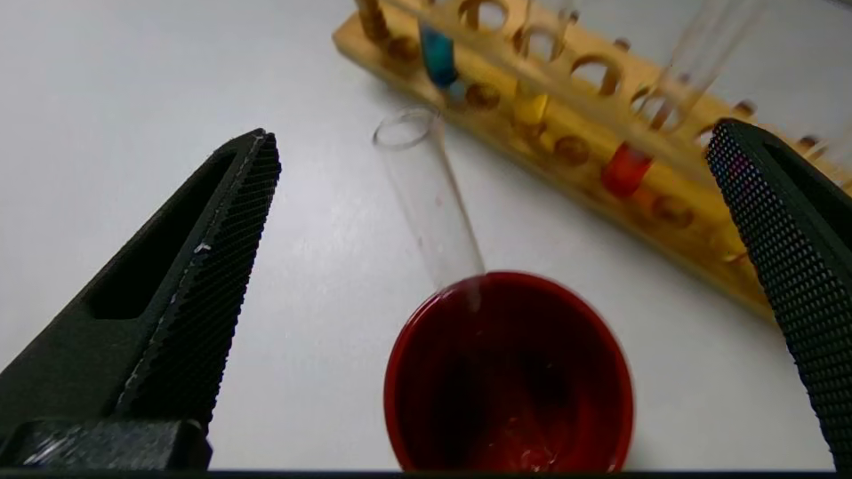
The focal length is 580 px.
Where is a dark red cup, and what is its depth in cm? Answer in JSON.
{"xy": [534, 422], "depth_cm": 23.3}
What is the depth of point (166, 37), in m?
0.378
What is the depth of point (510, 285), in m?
0.206
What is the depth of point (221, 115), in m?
0.347
